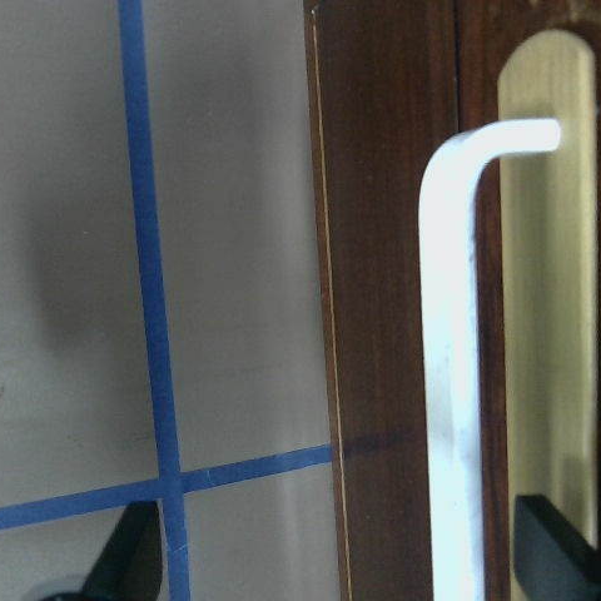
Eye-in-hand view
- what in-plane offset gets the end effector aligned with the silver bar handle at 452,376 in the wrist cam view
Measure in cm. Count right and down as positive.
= [2.6, -4.3]
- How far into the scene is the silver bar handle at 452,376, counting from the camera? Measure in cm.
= 13.6
